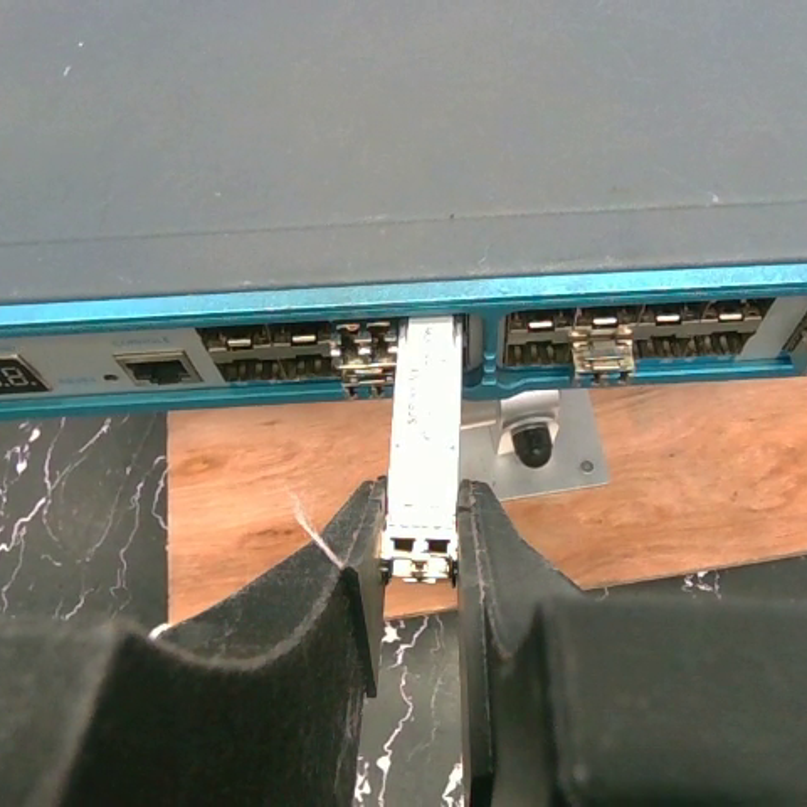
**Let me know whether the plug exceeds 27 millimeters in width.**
no

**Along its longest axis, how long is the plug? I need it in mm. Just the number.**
52

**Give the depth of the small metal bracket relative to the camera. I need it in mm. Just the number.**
413

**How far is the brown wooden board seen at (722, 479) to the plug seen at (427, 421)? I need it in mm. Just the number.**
366

